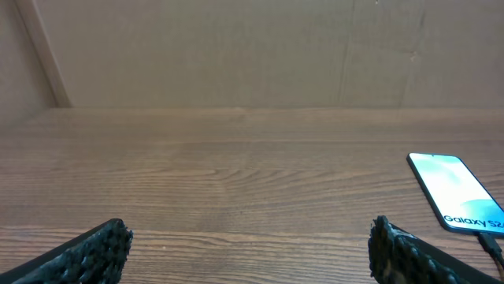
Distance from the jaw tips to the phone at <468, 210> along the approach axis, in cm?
17.4
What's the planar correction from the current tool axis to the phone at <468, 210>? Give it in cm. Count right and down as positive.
26.6, 14.0
